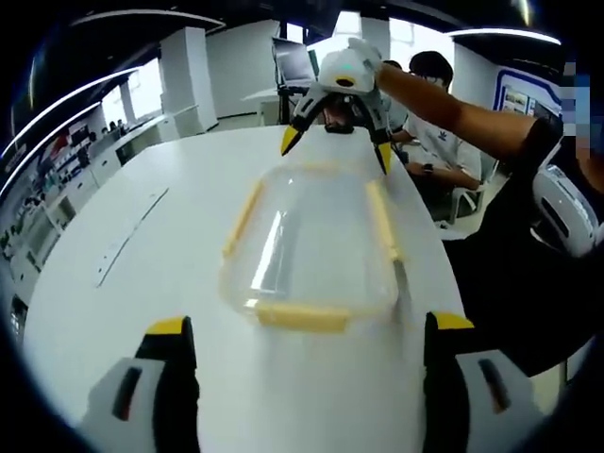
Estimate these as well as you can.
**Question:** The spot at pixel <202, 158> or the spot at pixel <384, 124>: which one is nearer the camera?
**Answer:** The spot at pixel <384, 124>

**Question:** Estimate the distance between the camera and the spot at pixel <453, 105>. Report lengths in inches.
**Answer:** 10.5 in

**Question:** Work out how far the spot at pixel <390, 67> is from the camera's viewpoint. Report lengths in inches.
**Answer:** 9.9 in

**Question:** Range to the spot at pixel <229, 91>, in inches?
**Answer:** 134.3 in

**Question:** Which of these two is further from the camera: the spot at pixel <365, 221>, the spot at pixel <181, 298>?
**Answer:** The spot at pixel <365, 221>

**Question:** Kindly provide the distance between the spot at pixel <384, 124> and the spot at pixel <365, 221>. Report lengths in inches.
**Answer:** 5.9 in

